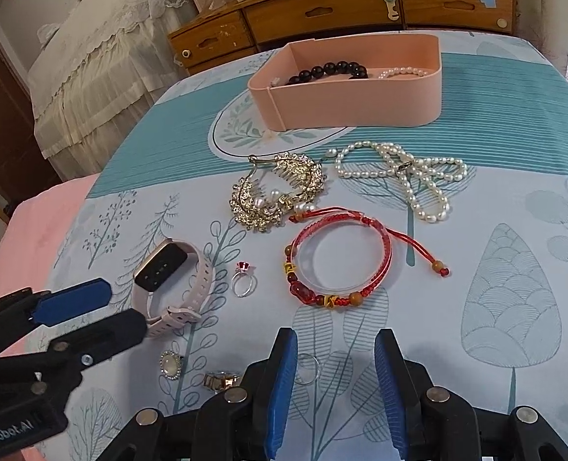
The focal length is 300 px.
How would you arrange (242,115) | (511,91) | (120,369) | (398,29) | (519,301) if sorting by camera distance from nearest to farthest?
1. (519,301)
2. (120,369)
3. (511,91)
4. (242,115)
5. (398,29)

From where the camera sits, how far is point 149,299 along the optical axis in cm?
21.2

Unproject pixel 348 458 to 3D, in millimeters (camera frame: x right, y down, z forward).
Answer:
(26, 104, 106)

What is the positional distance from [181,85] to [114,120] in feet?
3.29

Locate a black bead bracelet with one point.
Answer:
[329, 71]

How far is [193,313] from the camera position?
18.0cm

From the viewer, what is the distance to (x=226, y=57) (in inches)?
38.34

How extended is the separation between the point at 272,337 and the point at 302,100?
188 mm

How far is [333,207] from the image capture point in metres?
0.19

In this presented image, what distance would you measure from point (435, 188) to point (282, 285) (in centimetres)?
11.4

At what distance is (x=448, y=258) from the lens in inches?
5.77

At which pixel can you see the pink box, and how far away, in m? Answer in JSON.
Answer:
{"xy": [356, 100], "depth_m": 0.221}

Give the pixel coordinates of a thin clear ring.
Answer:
[307,368]

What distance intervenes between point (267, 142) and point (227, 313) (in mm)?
164

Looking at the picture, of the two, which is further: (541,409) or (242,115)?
(242,115)

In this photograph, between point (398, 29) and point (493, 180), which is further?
point (398, 29)

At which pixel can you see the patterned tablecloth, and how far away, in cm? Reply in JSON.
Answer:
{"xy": [541, 135], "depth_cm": 17.1}

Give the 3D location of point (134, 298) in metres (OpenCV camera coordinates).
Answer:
(-0.113, 0.046, 0.201)

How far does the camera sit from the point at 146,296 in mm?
211

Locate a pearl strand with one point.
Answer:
(399, 71)

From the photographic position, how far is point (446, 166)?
185 millimetres

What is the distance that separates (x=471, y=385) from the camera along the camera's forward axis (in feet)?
0.34
